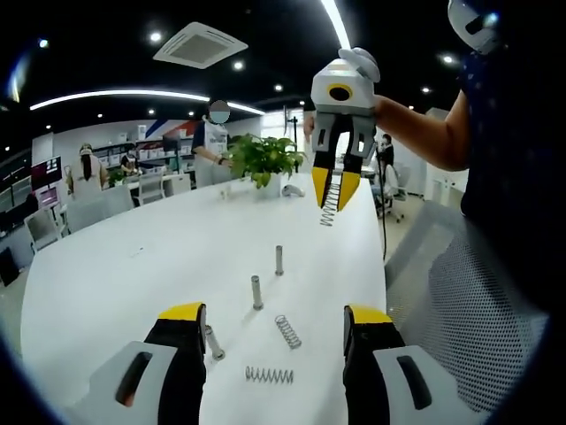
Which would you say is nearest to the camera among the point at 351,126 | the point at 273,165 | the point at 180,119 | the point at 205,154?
the point at 351,126

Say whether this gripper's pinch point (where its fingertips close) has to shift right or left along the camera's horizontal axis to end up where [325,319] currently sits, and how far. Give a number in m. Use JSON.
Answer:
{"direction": "right", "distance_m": 0.063}

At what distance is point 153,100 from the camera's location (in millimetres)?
3368

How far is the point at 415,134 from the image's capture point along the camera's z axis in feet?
0.775

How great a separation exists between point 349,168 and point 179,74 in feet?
14.244

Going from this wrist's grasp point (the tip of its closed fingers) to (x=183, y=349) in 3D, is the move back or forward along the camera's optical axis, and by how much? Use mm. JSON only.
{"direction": "back", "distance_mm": 56}

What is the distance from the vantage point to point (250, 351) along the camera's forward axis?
0.185 metres

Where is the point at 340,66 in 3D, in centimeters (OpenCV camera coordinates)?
(7.0, -17.2, 14.9)

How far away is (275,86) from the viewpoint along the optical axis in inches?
146.62

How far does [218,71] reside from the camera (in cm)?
282.8

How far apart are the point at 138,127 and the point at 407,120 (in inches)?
228.60

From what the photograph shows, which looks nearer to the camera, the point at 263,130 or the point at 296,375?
the point at 296,375

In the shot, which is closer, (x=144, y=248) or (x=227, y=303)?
(x=227, y=303)

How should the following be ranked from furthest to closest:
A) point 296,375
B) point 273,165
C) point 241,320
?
point 273,165 → point 241,320 → point 296,375

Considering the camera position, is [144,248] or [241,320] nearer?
[241,320]

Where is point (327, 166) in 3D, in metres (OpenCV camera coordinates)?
(0.059, -0.063, 0.213)

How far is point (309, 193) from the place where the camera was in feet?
3.385

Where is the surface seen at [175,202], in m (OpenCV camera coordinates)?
(-0.584, -0.098, 0.940)

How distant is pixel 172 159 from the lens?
364.3cm

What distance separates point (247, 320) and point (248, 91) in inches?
199.10

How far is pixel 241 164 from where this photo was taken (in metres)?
0.860

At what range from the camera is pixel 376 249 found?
41.3 cm

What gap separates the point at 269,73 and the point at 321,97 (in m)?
4.210

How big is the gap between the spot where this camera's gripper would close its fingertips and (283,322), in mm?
142

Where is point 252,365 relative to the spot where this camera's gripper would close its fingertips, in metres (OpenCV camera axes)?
(-0.034, 0.108, 0.049)

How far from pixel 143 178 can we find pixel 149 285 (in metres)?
2.848

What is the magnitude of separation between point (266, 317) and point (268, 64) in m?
4.108
